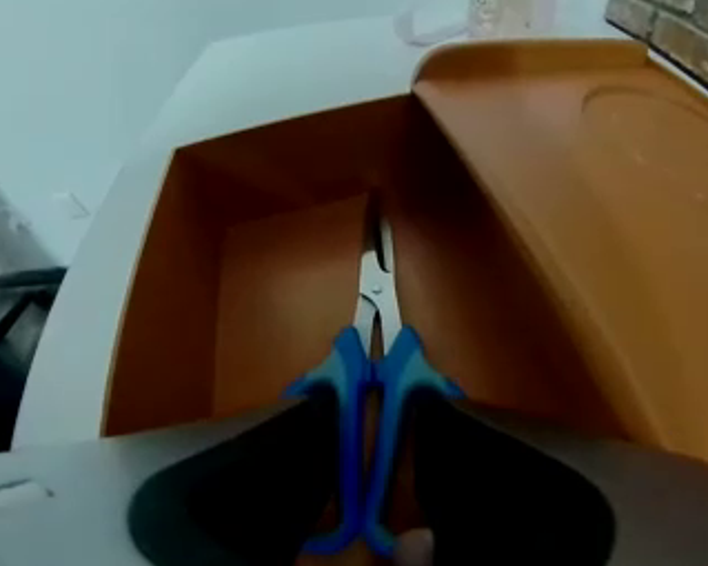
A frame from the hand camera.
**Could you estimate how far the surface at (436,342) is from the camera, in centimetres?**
About 13.9 centimetres.

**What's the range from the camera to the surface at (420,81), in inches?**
About 5.1 inches.

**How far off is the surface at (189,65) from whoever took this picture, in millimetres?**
About 443 millimetres.

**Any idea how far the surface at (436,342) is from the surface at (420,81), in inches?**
About 4.5 inches.

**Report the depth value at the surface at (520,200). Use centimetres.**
About 9.1 centimetres.

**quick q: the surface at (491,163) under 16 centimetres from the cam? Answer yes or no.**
Yes.

